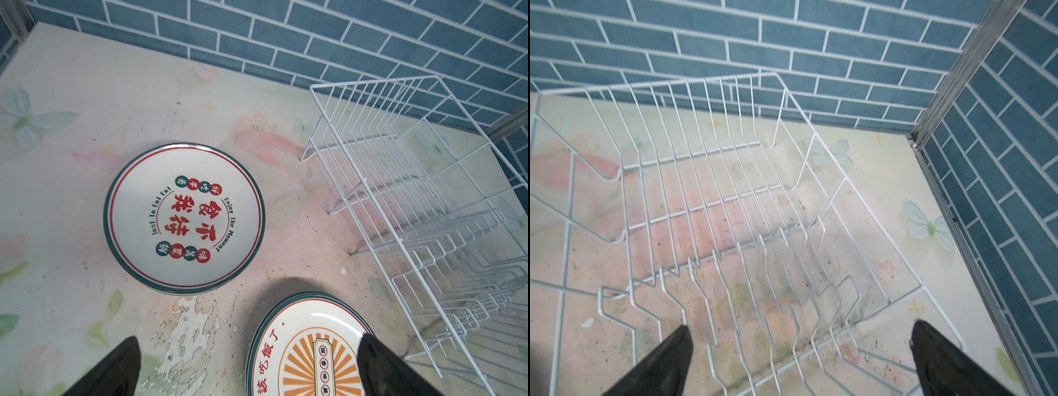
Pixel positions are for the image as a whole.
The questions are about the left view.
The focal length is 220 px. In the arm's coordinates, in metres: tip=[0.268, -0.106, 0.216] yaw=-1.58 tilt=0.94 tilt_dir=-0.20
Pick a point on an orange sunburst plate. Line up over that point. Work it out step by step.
Orange sunburst plate: pixel (310, 350)
Where the gripper would land: (201, 337)
Error right in the image ≈ 0.144 m
Error up in the image ≈ -0.017 m
Image right, in the arm's axes = (cos(yaw), sin(yaw)) = (cos(-1.58), sin(-1.58)) = (-0.009, -1.000)
Image up, in the arm's axes = (-sin(yaw), cos(yaw)) = (1.000, -0.009)
Move = error right · image right + error up · image up = 0.144 · (-0.009, -1.000) + (-0.017) · (1.000, -0.009) = (-0.018, -0.144) m
New position = tip + move = (0.268, -0.106) + (-0.018, -0.144) = (0.250, -0.250) m
Length of the move = √((-0.018)² + (-0.144)²) = 0.145 m
Lined up already (within 0.02 m)? 0.145 ≥ 0.02, so no
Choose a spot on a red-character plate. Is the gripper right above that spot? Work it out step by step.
Red-character plate: pixel (184, 219)
Where the gripper would land: (201, 337)
Error right in the image ≈ -0.036 m
Error up in the image ≈ 0.133 m
Image right, in the arm's axes = (cos(yaw), sin(yaw)) = (cos(-1.58), sin(-1.58)) = (-0.009, -1.000)
Image up, in the arm's axes = (-sin(yaw), cos(yaw)) = (1.000, -0.009)
Move = error right · image right + error up · image up = -0.036 · (-0.009, -1.000) + 0.133 · (1.000, -0.009) = (0.133, 0.035) m
New position = tip + move = (0.268, -0.106) + (0.133, 0.035) = (0.401, -0.071) m
Length of the move = √(0.133² + 0.035²) = 0.138 m
Lined up (within 0.02 m)? 0.138 ≥ 0.02, so no
